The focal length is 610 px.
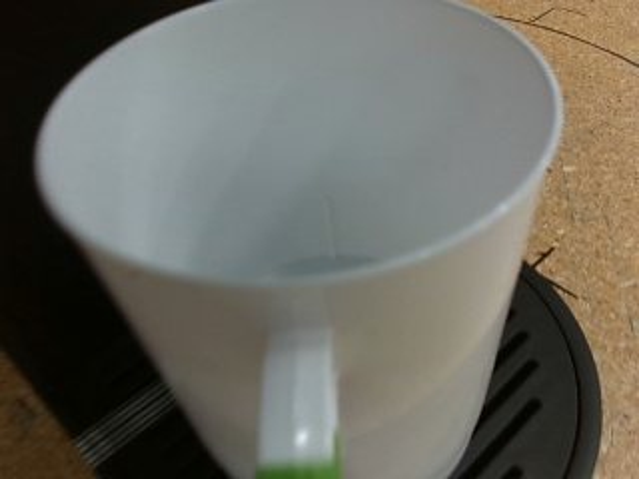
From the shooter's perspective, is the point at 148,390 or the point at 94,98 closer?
the point at 94,98

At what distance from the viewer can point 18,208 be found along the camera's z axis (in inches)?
4.93

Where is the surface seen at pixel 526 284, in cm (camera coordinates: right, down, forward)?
(5.3, 1.2, 16.5)

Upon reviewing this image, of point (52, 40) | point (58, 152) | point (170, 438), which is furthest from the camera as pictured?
point (170, 438)

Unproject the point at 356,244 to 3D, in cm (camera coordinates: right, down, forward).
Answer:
(0.7, 0.1, 15.2)

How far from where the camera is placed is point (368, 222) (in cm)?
14.6

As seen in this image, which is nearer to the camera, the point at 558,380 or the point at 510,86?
the point at 510,86

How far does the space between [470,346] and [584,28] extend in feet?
0.909

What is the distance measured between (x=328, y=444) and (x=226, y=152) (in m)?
0.081

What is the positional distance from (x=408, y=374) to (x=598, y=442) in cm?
7.4

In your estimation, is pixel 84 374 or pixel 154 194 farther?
pixel 84 374

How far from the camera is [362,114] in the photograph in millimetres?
127

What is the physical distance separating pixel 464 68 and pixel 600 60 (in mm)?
220

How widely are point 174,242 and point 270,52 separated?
0.139 ft

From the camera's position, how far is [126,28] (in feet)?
0.399

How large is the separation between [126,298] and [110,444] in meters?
0.079

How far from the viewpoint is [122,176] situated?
0.346 feet

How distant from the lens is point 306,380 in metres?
0.064

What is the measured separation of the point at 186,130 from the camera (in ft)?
0.386

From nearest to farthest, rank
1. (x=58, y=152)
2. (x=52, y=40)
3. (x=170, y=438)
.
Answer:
(x=58, y=152) → (x=52, y=40) → (x=170, y=438)

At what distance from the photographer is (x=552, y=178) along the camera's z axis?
23.7 centimetres

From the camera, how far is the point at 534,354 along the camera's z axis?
151 mm

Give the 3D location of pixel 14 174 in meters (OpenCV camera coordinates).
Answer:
(-0.062, -0.013, 0.121)
